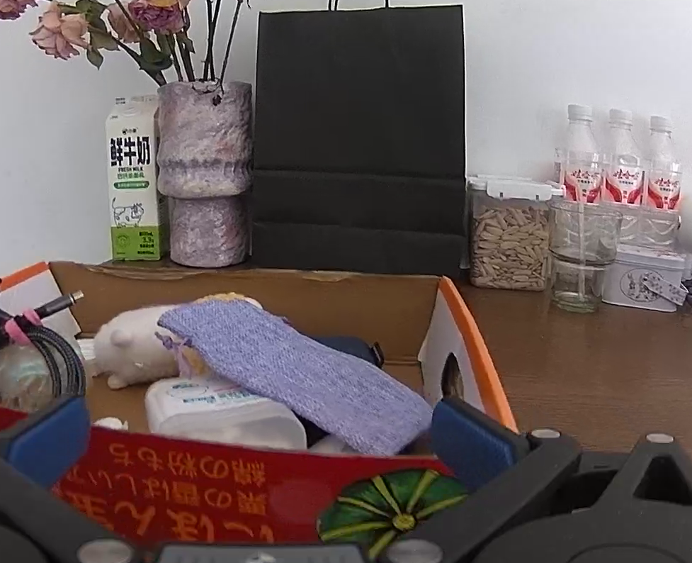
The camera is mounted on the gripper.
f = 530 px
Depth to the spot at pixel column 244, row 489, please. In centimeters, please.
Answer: 17.5cm
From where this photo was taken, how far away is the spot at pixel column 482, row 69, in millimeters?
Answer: 649mm
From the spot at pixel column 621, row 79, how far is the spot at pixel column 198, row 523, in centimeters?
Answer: 71.5cm
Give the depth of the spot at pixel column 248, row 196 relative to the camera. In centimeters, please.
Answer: 68.5cm
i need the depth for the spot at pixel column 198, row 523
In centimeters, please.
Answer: 18.3cm
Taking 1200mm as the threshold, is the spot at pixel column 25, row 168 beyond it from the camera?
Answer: no
